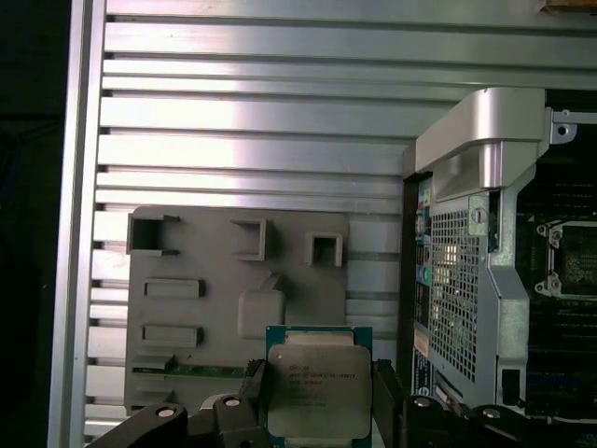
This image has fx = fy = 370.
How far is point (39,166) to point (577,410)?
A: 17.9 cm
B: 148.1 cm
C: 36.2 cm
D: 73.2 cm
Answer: B: 148.1 cm
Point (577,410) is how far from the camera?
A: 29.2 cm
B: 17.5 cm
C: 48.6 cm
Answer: A: 29.2 cm
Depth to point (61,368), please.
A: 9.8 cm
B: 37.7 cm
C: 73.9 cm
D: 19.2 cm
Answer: B: 37.7 cm
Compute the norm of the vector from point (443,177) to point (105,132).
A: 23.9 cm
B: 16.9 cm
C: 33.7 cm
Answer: C: 33.7 cm
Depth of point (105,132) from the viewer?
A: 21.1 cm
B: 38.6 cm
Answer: B: 38.6 cm
